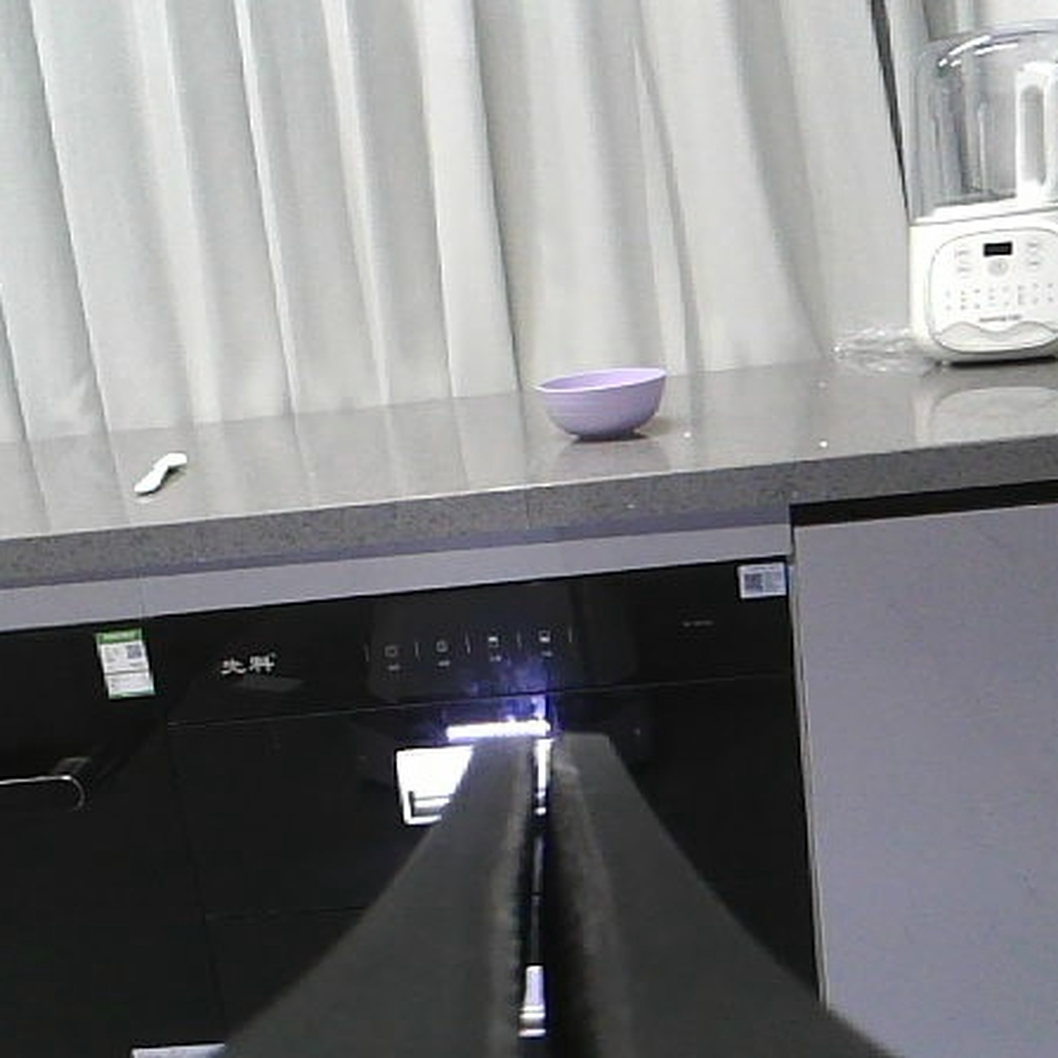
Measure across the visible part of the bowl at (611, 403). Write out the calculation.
Physical span ≈ 11.2 cm
Opposite edges: (544, 403), (657, 403)
Apparent span = 657 - 544 = 113 px
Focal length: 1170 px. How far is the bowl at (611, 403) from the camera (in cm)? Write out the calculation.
Depth = focal length * physical span / apparent span = 1170 * 11.2 / 113 = 116.0 cm
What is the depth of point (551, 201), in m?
1.546
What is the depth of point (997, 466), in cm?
98.5
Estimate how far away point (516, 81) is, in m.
1.509
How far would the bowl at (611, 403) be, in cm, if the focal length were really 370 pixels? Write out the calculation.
Depth = focal length * physical span / apparent span = 370 * 11.2 / 113 = 36.7 cm
